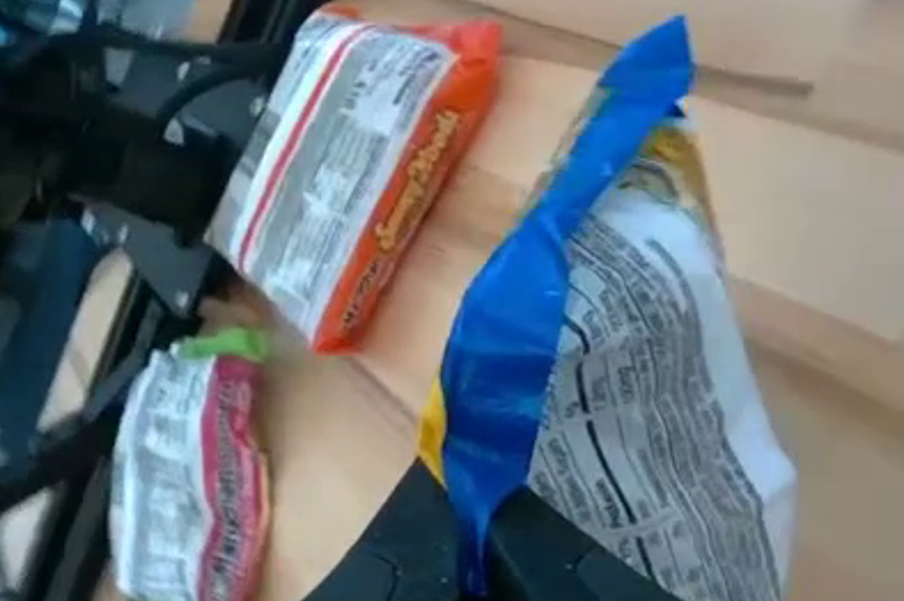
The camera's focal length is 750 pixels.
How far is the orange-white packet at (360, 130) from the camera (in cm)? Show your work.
Real span ≈ 12.2 cm
Edges: (270, 296), (416, 28)
Apparent span = √((416 − 270)² + (296 − 28)²) = 305 px
Depth = focal length × real span ÷ apparent span = 750 × 12.2 ÷ 305 = 30.0 cm
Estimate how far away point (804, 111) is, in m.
0.200
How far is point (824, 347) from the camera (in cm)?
18.6
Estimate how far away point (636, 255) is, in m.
0.106
